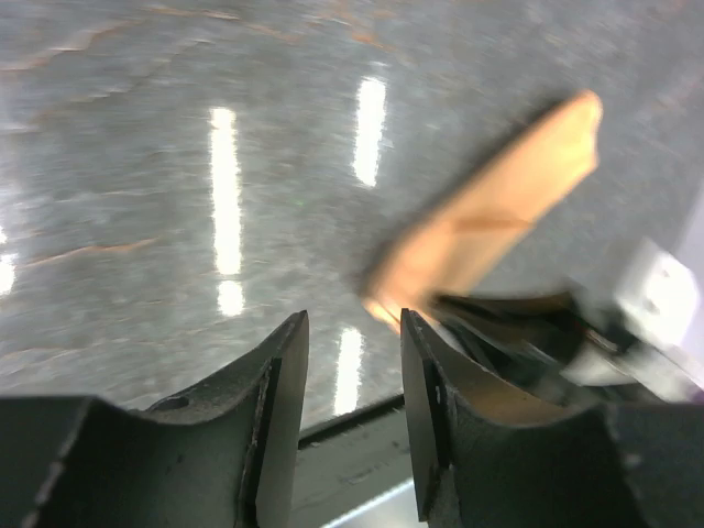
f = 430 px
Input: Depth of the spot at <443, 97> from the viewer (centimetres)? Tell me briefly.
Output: 30.4 centimetres or so.
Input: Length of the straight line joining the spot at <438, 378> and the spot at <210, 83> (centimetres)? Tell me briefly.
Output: Roughly 19.7 centimetres.
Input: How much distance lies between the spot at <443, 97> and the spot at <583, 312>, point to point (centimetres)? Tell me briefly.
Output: Just about 17.3 centimetres.
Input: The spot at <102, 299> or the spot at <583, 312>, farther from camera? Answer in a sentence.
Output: It's the spot at <583, 312>.
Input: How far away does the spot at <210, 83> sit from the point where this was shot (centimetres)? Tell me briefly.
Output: 21.9 centimetres from the camera.
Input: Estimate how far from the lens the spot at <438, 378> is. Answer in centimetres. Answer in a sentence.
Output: The camera is 9.1 centimetres from the spot at <438, 378>.
